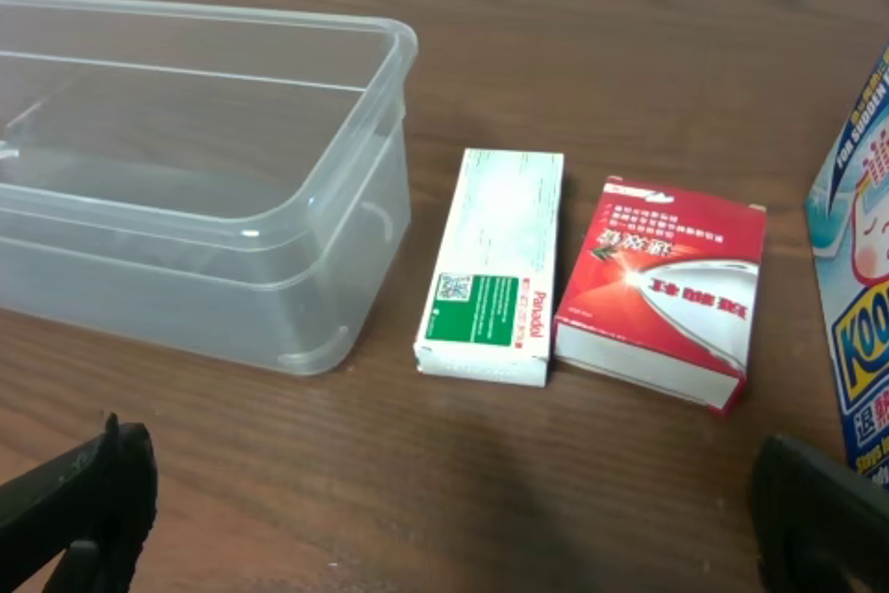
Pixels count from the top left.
Would the gripper have to move left or right to meet the container @ column 136, row 154? Answer in a sentence.
Answer: I'd say left.
How far in front of the end effector tip, along its axis, is the container @ column 136, row 154? Tell me briefly.
Answer: Approx. 0.282 m.
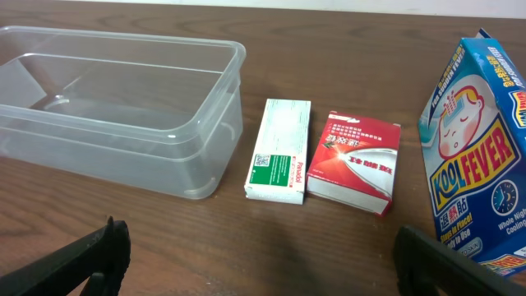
Would the gripper have to move left or right to meet the container @ column 121, row 102? Answer in a sentence.
Answer: I'd say left.
How far in front of the end effector tip, along its axis, is the container @ column 121, row 102? Tell me briefly.
Answer: Approx. 0.282 m.
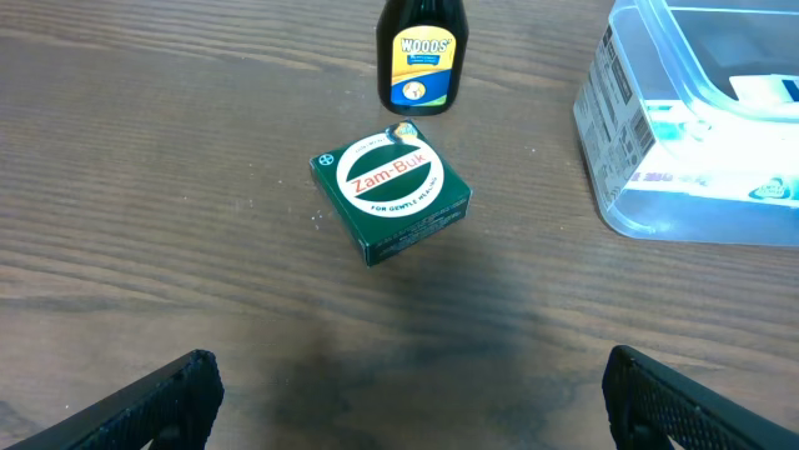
Would the gripper have to move left or right to meet the bottle @ column 422, row 26? Answer in a sentence.
Answer: I'd say right.
How far in front of the end effector tip, along its axis, is the bottle @ column 422, row 26? Tell me briefly.
Answer: Approx. 0.173 m.
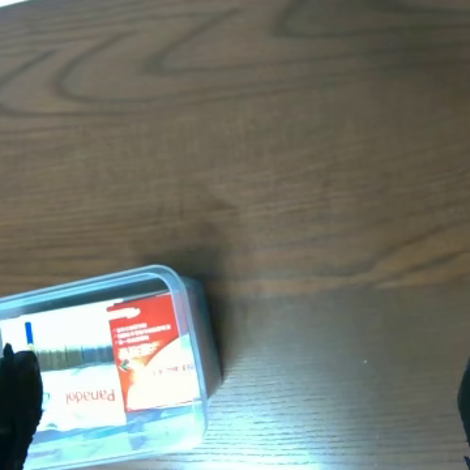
Would the gripper have to move left or right to meet the container @ column 112, row 328? Answer in a sentence.
Answer: I'd say left.
How far in front of the end effector tip, along its axis, is the container @ column 112, row 328? Tell me briefly.
Answer: Approx. 0.210 m.
